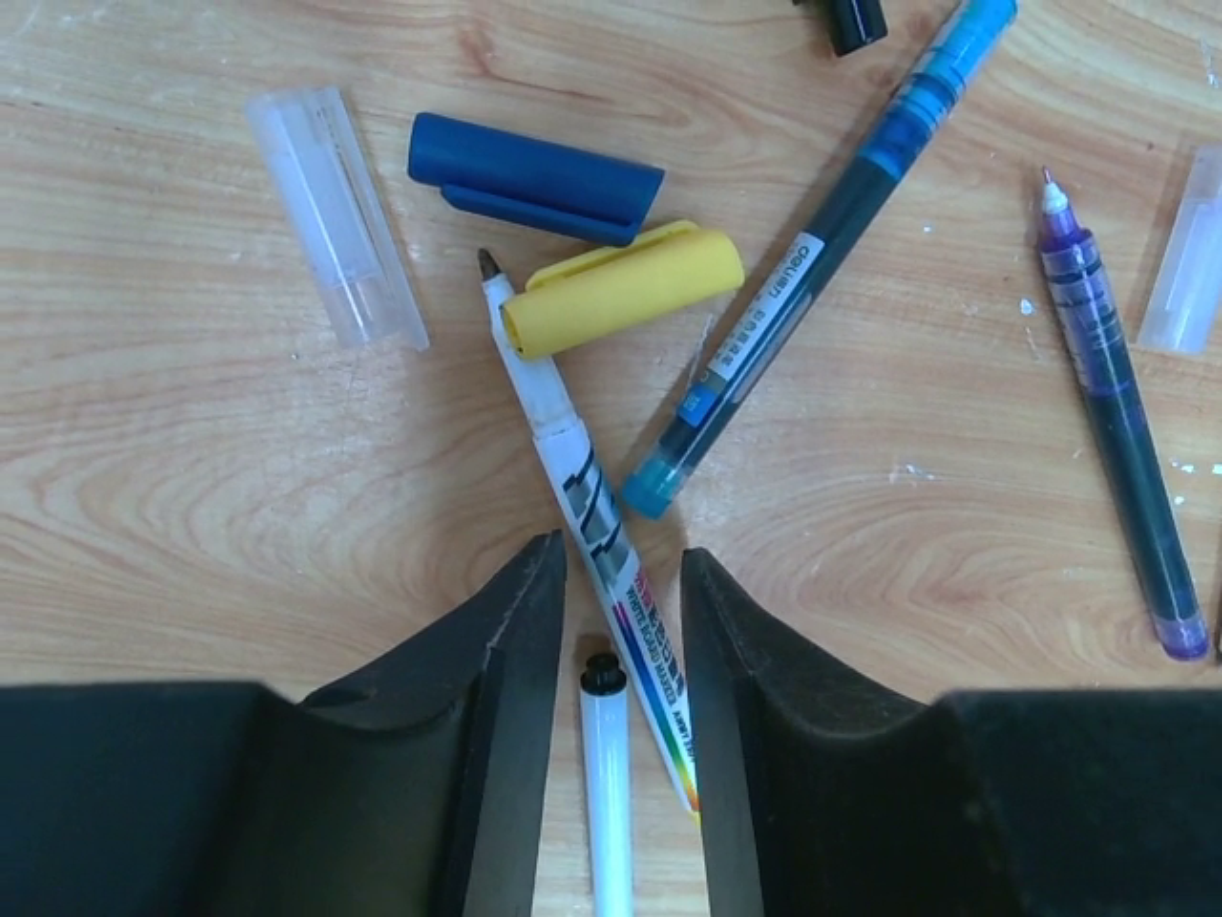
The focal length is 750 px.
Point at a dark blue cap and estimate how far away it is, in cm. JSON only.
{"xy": [535, 176], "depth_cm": 12.1}
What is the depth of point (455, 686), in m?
0.08
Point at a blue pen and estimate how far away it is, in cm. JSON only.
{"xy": [821, 249], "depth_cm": 13.5}
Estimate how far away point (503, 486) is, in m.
0.15
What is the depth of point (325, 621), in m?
0.15
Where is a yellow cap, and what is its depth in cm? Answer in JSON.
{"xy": [621, 291], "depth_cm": 12.5}
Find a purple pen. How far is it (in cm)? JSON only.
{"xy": [1117, 440], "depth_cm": 15.7}
